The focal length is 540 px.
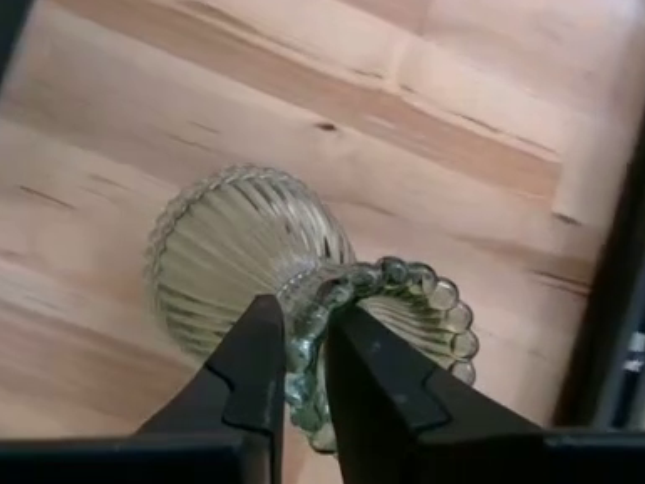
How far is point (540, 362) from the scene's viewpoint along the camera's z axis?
224mm

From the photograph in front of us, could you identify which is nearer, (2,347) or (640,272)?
(2,347)

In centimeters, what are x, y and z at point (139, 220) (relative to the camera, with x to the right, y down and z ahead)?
(-6.5, -0.8, 18.7)

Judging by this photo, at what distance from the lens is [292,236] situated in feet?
0.459

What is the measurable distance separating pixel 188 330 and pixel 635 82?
20.8 cm

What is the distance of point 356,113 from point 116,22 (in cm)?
9.4

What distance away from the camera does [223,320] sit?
0.444ft

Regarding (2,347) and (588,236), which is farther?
(588,236)

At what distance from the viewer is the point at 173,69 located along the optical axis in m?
0.190

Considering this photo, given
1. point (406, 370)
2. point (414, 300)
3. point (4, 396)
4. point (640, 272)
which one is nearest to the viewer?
point (406, 370)

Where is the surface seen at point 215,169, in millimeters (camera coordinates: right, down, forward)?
(-39, -26, 194)

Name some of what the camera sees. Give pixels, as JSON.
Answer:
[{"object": "glass holder", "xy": [247, 250]}]

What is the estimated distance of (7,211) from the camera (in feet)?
0.578

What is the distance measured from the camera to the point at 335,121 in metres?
0.205

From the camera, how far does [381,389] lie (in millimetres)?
69

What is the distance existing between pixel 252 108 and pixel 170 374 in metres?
0.101

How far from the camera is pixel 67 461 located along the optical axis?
0.108 feet
